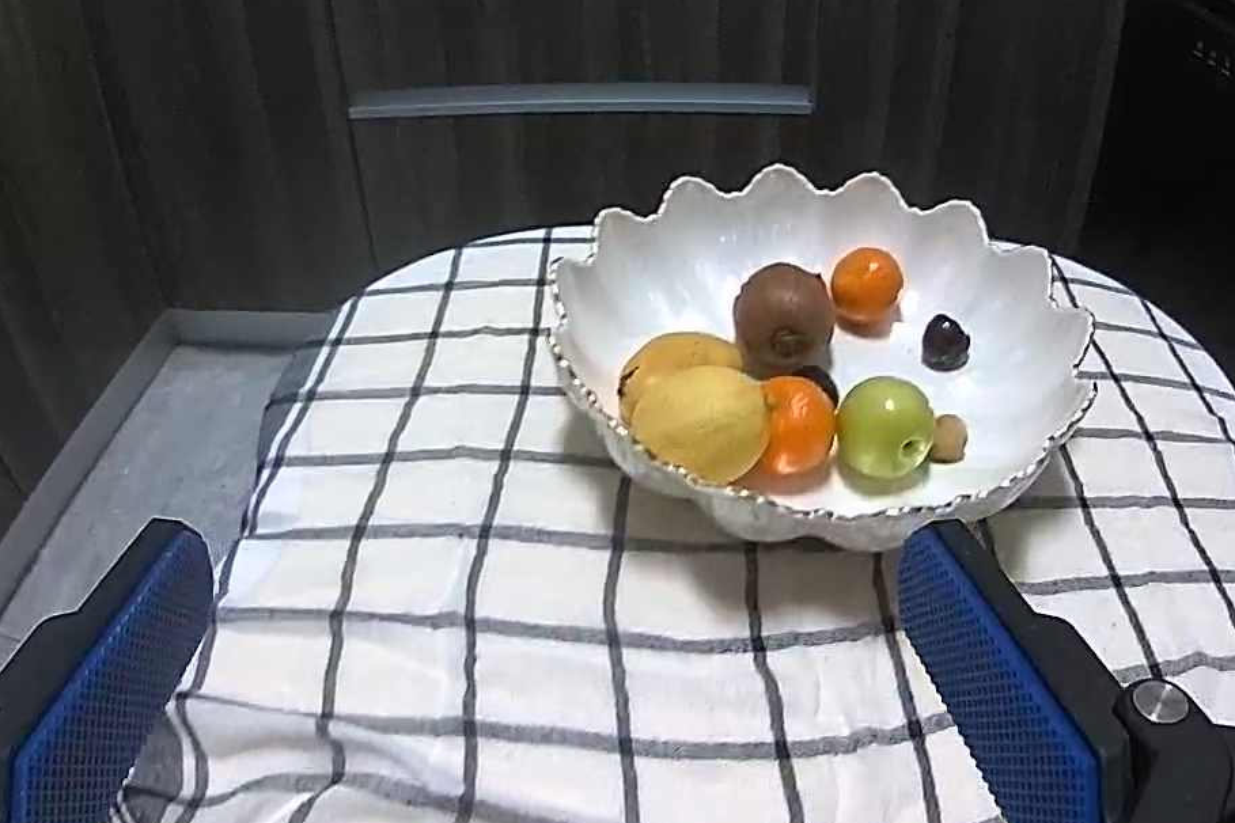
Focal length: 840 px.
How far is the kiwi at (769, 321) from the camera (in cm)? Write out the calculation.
True size: about 5.6 cm
Edges: (735, 335), (830, 297)
Size in pixels = sqrt((830 - 735)^2 + (335 - 297)^2) = 102 px
Depth = focal length * true size / size in pixels = 840 * 5.6 / 102 = 46.1 cm
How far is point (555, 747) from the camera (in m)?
0.283
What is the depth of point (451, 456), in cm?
42.2
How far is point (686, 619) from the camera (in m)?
0.332
